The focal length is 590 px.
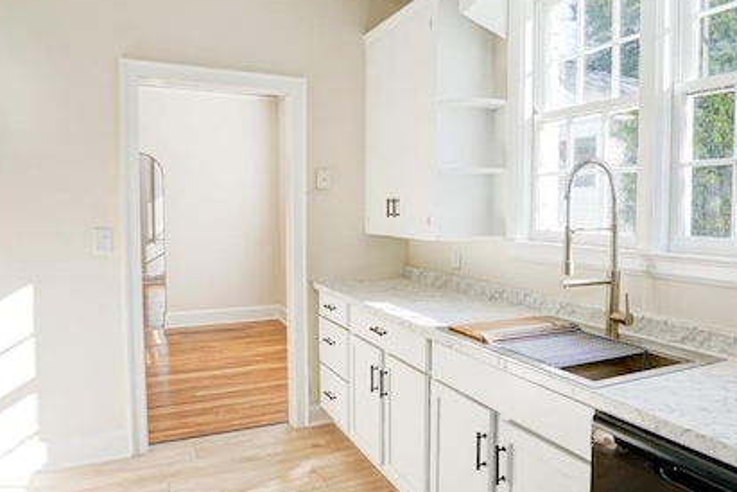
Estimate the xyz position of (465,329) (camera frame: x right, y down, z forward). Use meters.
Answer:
(0.35, 0.30, 2.10)

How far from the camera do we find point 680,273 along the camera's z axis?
1.82 meters

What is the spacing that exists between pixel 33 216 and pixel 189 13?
130 cm

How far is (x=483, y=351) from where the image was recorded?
189cm

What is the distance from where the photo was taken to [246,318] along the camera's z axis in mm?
6819

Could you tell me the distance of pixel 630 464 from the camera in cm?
130

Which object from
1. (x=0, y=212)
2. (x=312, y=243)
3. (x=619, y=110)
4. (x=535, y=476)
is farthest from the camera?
(x=312, y=243)

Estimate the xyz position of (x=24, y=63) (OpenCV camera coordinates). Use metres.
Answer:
(-1.62, -0.87, 3.03)

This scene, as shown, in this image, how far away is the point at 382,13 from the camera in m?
3.65

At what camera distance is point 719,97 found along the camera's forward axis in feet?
5.87

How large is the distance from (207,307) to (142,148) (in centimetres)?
180

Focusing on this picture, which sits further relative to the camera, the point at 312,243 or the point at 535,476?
the point at 312,243

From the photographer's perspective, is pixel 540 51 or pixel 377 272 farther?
pixel 377 272

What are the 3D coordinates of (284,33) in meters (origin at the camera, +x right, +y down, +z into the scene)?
(-0.47, -1.22, 3.45)

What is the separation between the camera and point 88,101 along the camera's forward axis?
10.3 ft

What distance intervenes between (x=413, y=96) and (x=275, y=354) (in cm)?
310

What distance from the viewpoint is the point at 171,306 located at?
6573 mm

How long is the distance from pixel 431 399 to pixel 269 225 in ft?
16.1

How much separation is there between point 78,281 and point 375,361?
160 cm

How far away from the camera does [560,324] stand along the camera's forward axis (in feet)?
7.14

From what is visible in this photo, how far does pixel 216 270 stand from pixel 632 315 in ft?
17.7

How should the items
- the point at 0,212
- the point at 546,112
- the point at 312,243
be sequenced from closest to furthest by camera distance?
1. the point at 546,112
2. the point at 0,212
3. the point at 312,243

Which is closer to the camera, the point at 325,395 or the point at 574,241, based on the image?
the point at 574,241
